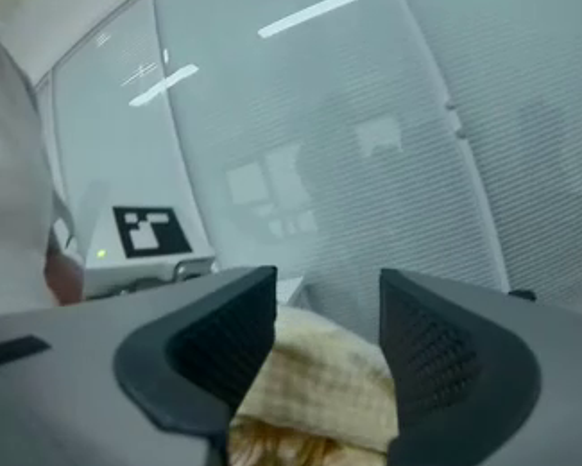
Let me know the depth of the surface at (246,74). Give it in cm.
Approximately 97.6 cm
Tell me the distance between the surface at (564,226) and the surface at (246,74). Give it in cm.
Approximately 139.6 cm
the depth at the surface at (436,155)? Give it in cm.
Approximately 82.3 cm
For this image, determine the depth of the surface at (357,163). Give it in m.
Approximately 0.927 m
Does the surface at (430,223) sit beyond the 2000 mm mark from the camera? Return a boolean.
False
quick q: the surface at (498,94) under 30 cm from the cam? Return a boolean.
False
